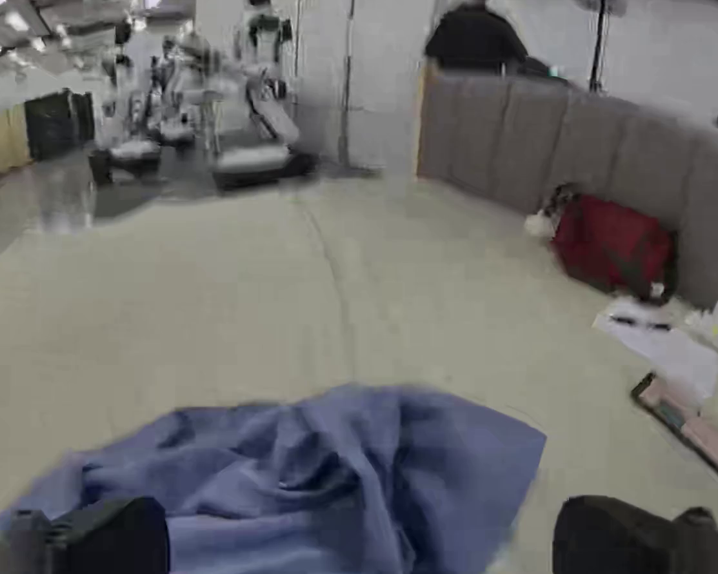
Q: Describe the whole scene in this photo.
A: A crumpled piece of blue fabric lies on a pale tabletop, with dark gripper parts at the bottom corners. A red bag sits by a grey padded partition on the right, near some white paper and a phone-like object. Blurry robot-like machines stand in the background on the left, and someone or something dark is behind the partition.
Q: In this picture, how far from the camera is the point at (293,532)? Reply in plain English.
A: 7.0 in.
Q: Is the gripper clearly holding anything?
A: No, nothing is clearly held.
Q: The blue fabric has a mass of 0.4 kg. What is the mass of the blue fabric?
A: 0.4 kg
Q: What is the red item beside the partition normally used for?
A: It looks like a bag, which is used for carrying and storing things.
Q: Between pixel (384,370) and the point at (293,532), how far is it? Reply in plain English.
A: Roughly 8.0 in.
